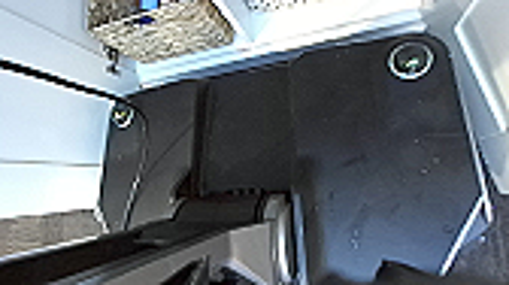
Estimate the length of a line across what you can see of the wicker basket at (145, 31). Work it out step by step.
Real span ≈ 32.9 cm
Edges: (92, 31), (231, 31)
Apparent span = 231 - 92 = 139 px
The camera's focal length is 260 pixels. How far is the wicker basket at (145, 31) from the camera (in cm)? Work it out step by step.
Depth = focal length × real span / apparent span = 260 × 32.9 / 139 = 61.5 cm
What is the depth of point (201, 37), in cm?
66.1
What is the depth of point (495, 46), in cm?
38.5
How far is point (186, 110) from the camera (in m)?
0.514
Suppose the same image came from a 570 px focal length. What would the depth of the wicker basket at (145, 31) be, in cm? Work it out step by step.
Depth = focal length × real span / apparent span = 570 × 32.9 / 139 = 134.9 cm
